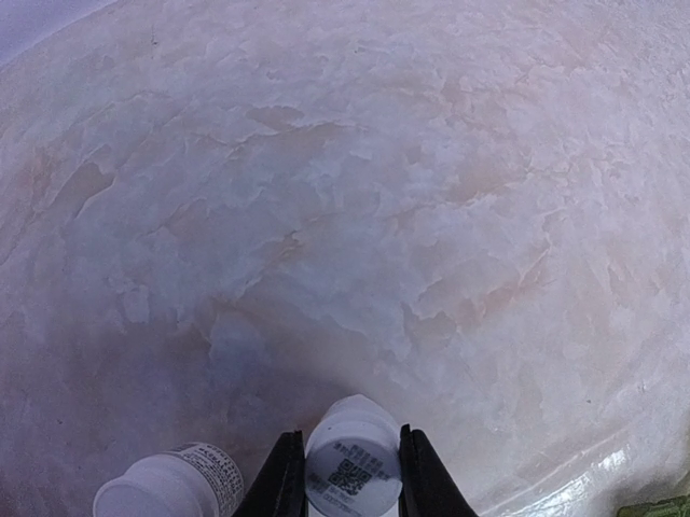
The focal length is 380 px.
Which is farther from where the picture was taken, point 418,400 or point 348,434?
point 418,400

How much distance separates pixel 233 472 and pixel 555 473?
0.134 metres

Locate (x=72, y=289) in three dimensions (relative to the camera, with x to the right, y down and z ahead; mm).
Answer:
(-132, 15, 151)

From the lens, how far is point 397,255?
0.526 feet

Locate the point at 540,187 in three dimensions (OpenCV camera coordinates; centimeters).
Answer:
(9.8, -3.6, 17.4)

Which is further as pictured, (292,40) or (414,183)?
(292,40)

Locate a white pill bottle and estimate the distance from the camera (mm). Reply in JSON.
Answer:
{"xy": [353, 470], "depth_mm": 77}

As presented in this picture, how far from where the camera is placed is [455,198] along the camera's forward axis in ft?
0.558

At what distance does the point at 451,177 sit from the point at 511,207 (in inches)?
1.29

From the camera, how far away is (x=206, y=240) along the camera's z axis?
16.0cm

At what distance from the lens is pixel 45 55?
20.9 cm

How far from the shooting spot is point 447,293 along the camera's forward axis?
0.156 metres

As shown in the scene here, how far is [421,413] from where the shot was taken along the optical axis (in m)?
0.140

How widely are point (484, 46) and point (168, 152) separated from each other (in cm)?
20.0

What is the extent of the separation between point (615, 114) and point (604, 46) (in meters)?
0.083

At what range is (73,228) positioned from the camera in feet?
0.529

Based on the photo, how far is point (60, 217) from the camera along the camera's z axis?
163 mm

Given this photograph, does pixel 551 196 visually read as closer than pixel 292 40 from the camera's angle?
Yes
